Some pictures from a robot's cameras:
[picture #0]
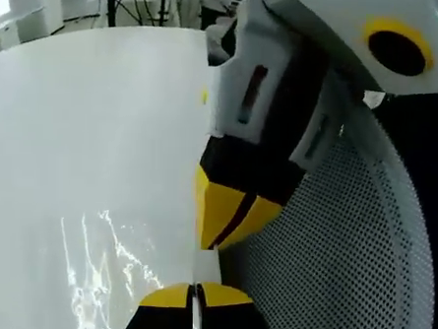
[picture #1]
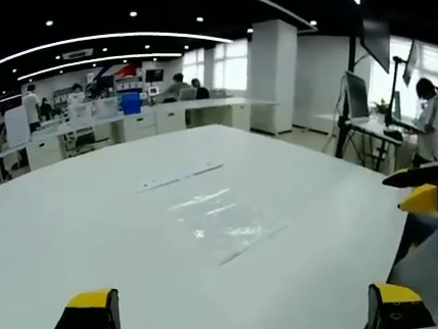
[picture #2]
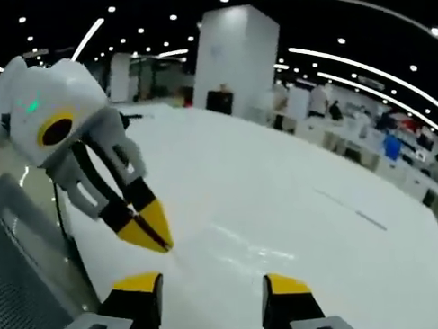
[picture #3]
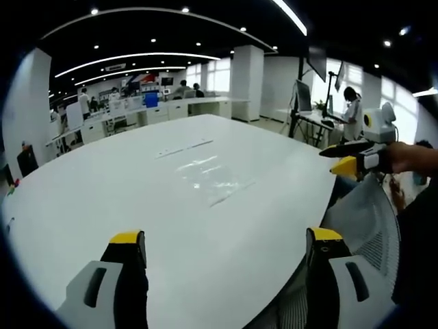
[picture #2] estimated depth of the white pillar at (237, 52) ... 214.4 cm
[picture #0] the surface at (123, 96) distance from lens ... 31.4 cm
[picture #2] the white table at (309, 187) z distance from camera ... 53.1 cm
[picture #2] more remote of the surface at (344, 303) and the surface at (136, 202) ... the surface at (344, 303)
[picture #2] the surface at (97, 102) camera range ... 10.4 cm
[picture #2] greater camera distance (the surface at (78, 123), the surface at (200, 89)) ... the surface at (200, 89)
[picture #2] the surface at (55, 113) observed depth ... 7.7 cm
